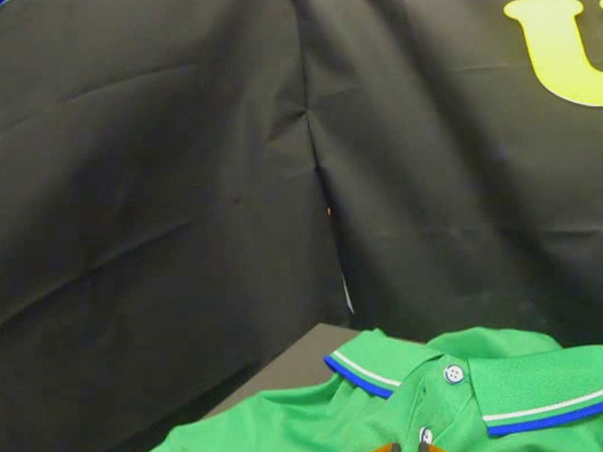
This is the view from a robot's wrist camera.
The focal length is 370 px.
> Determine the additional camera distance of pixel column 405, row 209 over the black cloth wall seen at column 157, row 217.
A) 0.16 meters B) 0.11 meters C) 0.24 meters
A
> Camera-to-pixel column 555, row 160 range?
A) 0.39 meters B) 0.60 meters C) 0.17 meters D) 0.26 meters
B
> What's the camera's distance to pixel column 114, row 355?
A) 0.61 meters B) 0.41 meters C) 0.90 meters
A
